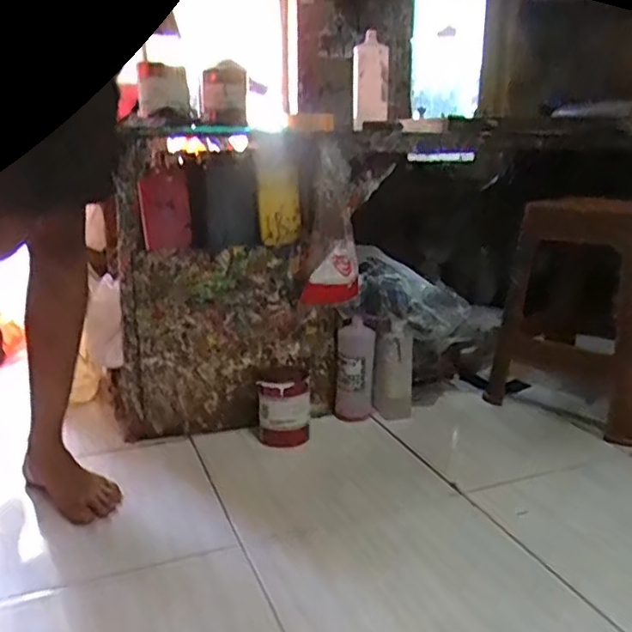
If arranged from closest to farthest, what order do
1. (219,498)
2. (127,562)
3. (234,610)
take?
(234,610), (127,562), (219,498)

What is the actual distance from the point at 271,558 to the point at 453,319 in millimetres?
754

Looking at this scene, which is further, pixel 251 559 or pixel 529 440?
pixel 529 440

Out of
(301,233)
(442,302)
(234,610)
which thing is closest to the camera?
(234,610)

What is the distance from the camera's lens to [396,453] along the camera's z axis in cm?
135.7

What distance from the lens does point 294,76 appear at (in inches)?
85.68

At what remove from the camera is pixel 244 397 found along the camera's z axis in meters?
1.43

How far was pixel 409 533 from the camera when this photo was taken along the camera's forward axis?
1041 millimetres

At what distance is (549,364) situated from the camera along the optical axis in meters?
1.76

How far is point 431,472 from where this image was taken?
1.30 m

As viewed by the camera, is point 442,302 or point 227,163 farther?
point 442,302

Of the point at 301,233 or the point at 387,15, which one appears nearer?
the point at 301,233

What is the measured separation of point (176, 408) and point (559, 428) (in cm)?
94.0

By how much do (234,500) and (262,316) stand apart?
409mm

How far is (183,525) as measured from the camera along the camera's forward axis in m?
1.08

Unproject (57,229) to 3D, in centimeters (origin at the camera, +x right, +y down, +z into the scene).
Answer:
(-47.6, -15.9, 117.8)

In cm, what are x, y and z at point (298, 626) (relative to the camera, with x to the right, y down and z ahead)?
(-2.3, 41.3, 84.9)

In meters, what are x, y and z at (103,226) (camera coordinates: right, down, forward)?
(-0.631, -0.267, 1.896)

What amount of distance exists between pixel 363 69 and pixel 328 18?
17.76 inches

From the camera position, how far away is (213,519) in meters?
1.10

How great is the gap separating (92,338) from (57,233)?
1.478 feet

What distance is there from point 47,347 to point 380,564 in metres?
0.73

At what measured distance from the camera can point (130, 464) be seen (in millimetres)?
1292
